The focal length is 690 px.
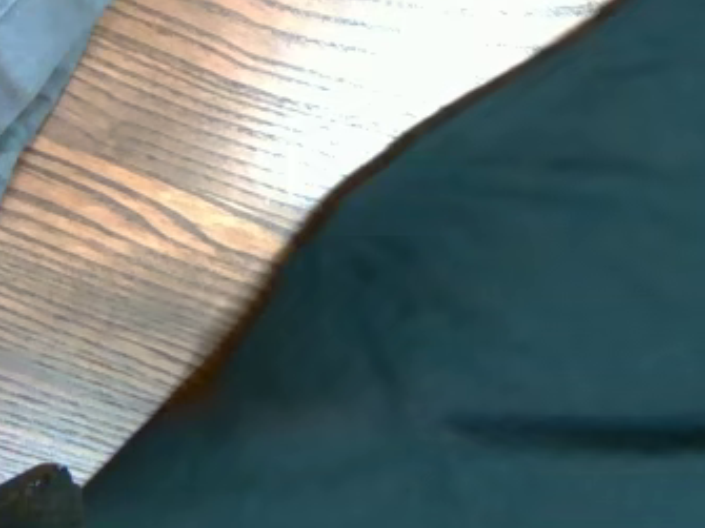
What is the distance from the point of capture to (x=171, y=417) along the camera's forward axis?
0.827 feet

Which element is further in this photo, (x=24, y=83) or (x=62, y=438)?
(x=62, y=438)

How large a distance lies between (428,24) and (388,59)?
19 mm

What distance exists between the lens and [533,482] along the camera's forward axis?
0.28 meters

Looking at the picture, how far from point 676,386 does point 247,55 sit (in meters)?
0.22

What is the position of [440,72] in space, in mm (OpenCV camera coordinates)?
(32, -69, 244)

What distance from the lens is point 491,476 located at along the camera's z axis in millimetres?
273

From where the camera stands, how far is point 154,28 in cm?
23.0

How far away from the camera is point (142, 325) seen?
9.67 inches

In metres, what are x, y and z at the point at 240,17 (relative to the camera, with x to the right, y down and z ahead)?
(-0.037, -0.083, 0.233)

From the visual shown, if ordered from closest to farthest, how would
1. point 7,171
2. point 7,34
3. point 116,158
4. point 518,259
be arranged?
point 7,34
point 7,171
point 116,158
point 518,259

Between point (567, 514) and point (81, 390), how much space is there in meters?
0.20

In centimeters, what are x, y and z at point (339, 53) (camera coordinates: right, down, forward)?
(-0.4, -7.3, 23.9)

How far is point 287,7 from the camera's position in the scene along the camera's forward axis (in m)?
0.23

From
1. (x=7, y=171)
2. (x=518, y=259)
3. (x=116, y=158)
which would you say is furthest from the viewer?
(x=518, y=259)

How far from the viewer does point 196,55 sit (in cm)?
23.3

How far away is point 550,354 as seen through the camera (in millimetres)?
268

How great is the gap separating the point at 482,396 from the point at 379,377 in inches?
1.66

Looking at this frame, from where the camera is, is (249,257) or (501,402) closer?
(249,257)

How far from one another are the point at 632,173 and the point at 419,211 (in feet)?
0.28

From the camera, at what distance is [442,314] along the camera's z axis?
259 millimetres

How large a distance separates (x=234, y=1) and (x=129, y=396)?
0.465 feet

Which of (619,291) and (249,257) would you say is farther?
(619,291)
